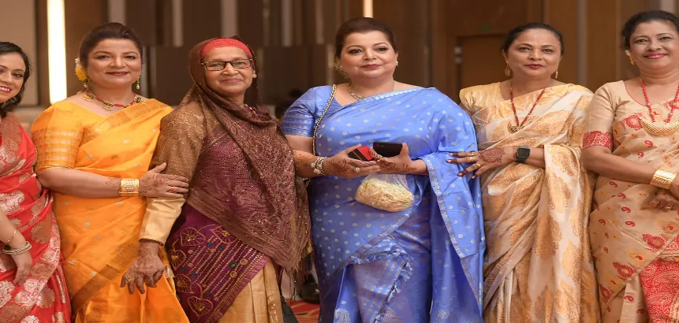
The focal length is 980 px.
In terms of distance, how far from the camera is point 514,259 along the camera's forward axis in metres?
3.25

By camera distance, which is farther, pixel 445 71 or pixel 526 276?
pixel 445 71

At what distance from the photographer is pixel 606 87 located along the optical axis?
3.26m

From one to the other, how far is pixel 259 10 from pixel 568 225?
6873 millimetres

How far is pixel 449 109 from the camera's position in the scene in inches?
128

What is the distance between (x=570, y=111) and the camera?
130 inches

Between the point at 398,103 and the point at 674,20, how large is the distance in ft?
3.08

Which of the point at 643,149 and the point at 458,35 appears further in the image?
the point at 458,35

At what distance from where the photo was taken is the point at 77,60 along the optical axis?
124 inches

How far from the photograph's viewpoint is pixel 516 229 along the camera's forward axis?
325cm

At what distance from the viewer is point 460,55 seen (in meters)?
9.29

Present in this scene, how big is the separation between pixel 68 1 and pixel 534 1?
458 cm

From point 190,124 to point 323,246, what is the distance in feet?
2.08

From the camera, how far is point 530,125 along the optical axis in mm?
3274

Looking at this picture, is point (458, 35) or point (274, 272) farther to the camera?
point (458, 35)

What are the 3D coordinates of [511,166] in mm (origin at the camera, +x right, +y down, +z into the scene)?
(574, 17, 3276)

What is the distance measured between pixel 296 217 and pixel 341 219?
163mm

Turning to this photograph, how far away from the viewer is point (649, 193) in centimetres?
315

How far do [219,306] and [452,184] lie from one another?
84 centimetres

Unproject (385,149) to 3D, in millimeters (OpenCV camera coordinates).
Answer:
(144, -38, 3098)

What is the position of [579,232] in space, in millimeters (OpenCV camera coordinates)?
(787, 234, 3213)
